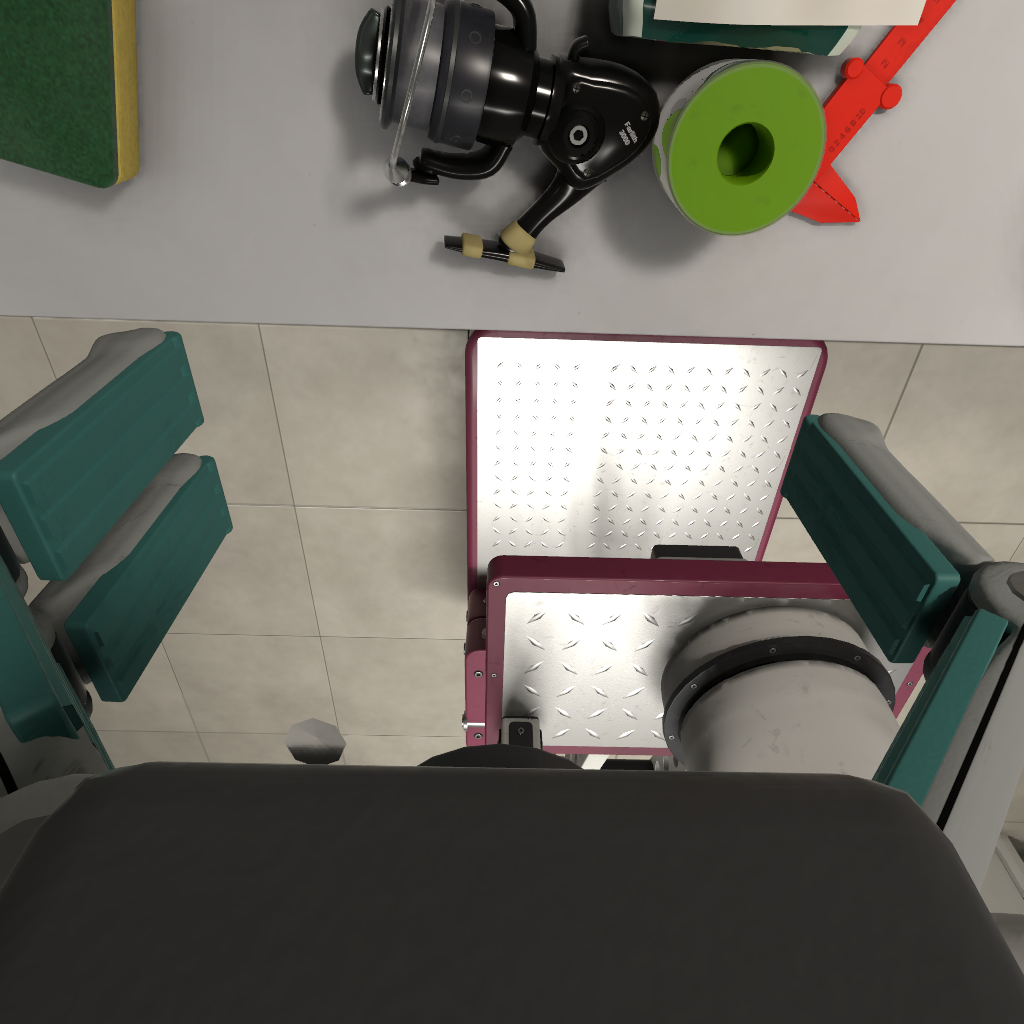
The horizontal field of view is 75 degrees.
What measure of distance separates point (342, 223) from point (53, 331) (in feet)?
3.640

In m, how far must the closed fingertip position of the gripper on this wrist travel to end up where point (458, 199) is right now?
0.284

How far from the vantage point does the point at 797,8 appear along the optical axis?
0.907ft

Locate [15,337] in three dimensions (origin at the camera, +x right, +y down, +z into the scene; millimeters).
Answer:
(-896, -315, 1201)

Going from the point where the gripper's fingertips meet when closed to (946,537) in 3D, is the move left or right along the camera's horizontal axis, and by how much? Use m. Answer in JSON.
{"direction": "right", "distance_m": 0.065}

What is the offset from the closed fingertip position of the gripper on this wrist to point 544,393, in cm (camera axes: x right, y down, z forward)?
(5.1, -16.7, 87.3)

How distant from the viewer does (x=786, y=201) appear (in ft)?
1.026

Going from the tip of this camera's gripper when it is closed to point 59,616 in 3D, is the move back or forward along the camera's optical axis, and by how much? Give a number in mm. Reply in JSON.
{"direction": "back", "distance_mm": 31}

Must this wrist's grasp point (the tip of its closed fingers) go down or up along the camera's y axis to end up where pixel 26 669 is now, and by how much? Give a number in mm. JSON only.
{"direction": "down", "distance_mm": 26}

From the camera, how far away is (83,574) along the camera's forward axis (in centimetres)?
10.4

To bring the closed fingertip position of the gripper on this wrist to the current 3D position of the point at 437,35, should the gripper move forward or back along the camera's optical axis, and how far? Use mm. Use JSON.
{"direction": "forward", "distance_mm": 149}

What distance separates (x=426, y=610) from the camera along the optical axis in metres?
1.604

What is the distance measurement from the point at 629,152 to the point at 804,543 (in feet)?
4.343

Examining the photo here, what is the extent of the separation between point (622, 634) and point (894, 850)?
1.621 feet

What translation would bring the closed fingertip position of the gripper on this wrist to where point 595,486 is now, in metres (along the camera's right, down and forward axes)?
(0.140, -0.030, 0.972)

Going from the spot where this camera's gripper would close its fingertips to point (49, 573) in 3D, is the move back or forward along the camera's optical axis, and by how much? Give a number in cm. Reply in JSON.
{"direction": "back", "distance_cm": 4.2}

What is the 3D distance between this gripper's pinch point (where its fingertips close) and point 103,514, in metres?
0.069

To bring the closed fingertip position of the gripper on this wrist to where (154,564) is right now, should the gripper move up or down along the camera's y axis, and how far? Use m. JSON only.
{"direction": "down", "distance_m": 0.021}

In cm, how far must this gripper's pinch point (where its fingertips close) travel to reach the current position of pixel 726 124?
24.9

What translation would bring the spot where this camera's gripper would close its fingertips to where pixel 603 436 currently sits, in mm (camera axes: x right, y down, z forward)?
(146, -107, 916)
